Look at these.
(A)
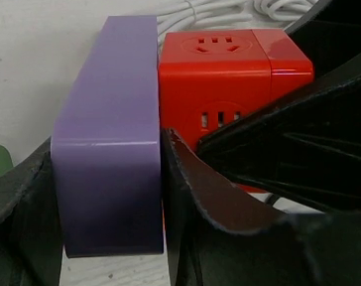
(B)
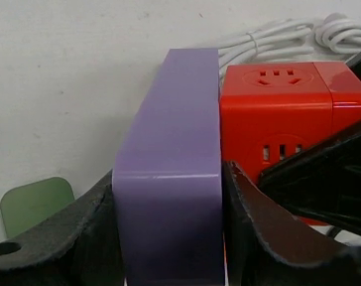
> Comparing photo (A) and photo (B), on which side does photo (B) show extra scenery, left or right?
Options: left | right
left
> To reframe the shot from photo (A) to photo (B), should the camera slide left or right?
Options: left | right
left
